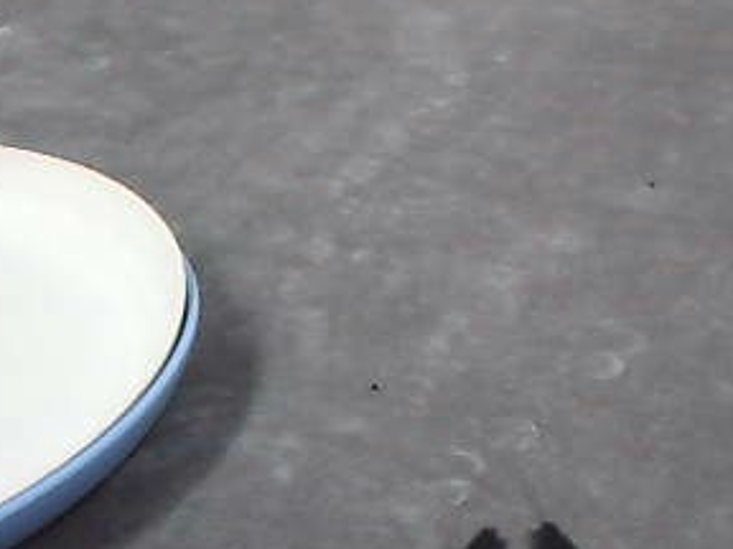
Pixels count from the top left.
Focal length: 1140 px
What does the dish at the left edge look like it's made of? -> It looks like glazed ceramic or smooth plastic, though it's hard to tell which.
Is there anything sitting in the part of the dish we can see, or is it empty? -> It looks empty
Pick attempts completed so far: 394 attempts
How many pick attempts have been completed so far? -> So far, 394 pick attempts have been completed.
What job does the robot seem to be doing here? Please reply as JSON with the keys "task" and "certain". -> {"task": "possibly reaching for or moving away from the dish on the left", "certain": false}
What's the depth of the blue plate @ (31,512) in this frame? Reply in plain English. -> Measured from the camera, the blue plate @ (31,512) is 28.6 cm away.
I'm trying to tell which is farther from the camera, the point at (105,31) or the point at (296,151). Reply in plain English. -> From the camera's viewpoint, the farther of the point at (105,31) and the point at (296,151) is the point at (105,31).
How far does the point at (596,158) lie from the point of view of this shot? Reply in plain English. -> The depth at the point at (596,158) is 47.1 cm.
